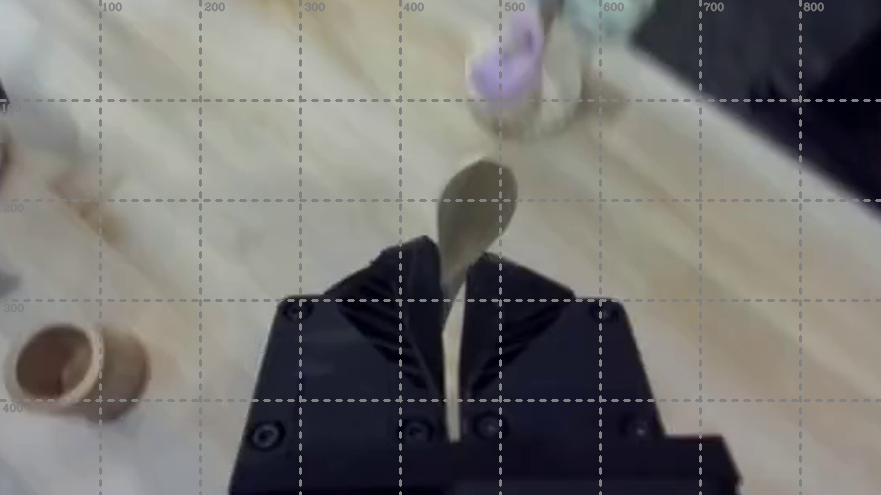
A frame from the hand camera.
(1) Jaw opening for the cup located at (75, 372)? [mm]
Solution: 56 mm
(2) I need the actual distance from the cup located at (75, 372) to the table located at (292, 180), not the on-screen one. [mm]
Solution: 197 mm
